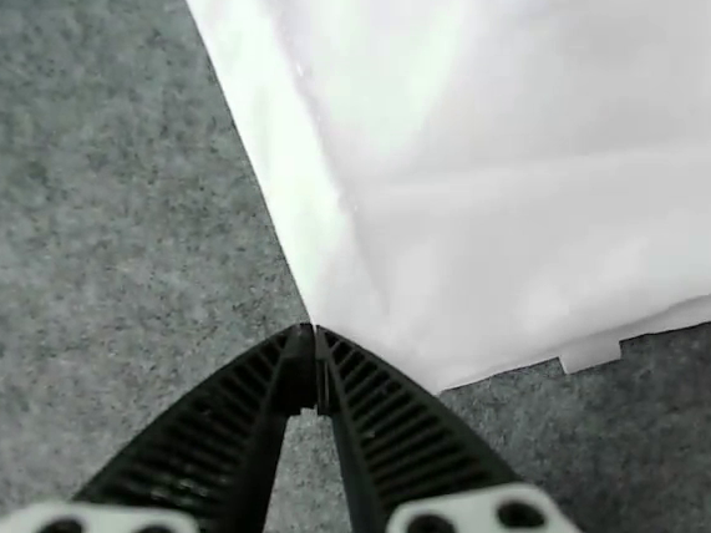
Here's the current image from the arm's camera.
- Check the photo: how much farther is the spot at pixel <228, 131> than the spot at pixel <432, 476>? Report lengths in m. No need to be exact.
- 0.05 meters
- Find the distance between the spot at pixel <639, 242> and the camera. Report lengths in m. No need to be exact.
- 0.15 meters
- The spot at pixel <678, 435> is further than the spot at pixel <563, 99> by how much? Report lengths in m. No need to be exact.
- 0.02 meters
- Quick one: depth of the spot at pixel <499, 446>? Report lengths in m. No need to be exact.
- 0.16 meters
